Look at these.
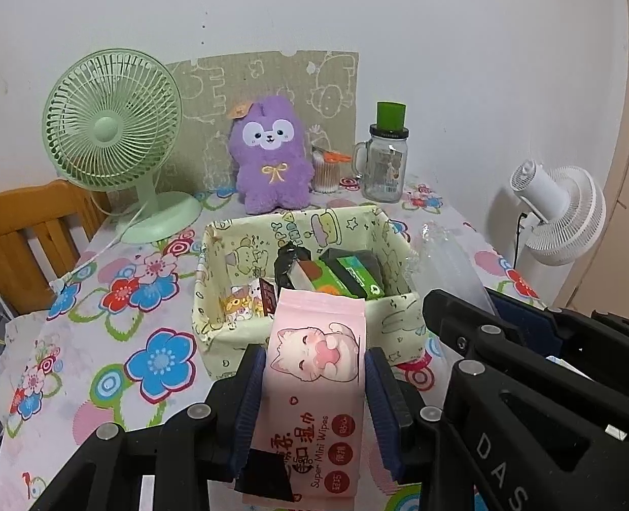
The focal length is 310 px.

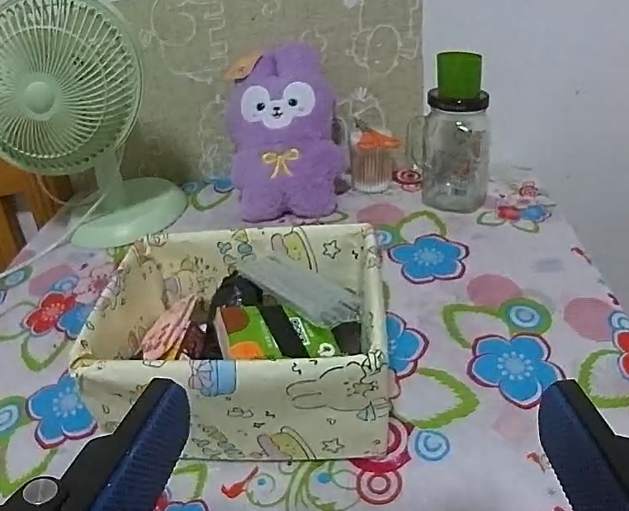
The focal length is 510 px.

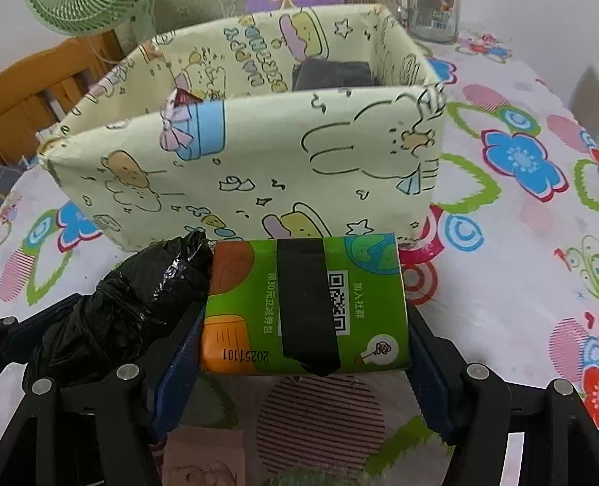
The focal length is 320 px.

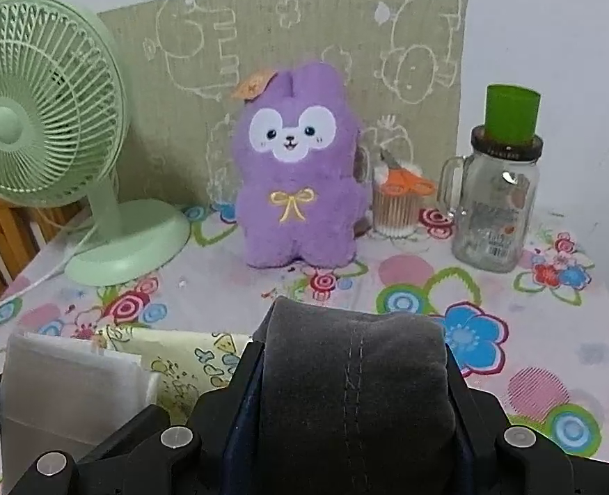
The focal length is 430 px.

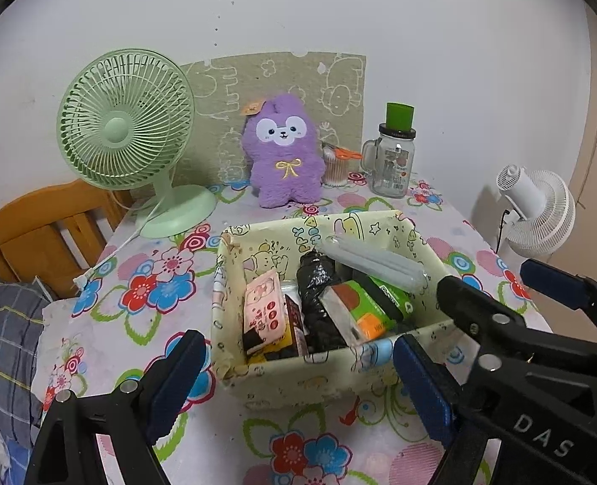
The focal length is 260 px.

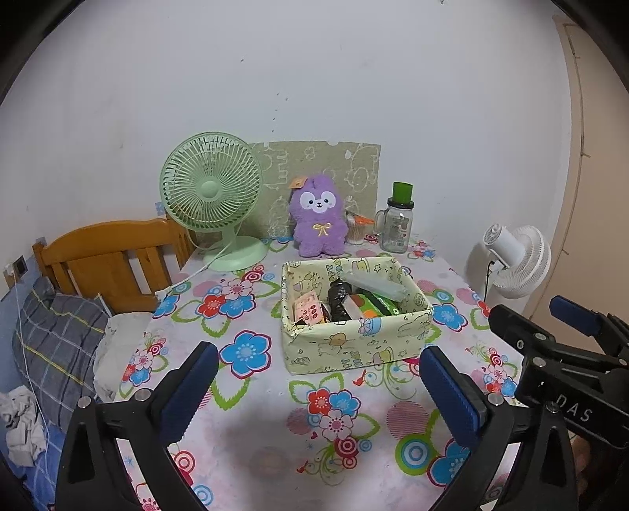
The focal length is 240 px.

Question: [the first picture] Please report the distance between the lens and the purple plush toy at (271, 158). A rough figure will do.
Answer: About 51 centimetres.

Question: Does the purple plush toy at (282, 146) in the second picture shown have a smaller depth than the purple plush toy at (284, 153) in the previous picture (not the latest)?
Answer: No.

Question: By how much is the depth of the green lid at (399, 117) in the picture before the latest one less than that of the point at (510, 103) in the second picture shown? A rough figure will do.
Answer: 25 centimetres.

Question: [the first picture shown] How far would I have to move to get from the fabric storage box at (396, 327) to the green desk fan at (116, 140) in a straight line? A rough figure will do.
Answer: About 41 centimetres.

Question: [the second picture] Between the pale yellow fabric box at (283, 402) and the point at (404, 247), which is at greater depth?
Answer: The point at (404, 247).

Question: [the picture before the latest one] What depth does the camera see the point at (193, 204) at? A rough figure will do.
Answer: About 46 centimetres.

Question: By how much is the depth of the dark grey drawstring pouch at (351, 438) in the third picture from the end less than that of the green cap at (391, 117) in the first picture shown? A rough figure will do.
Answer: 41 centimetres.

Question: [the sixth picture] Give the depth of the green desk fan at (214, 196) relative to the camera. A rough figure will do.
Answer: About 42 centimetres.

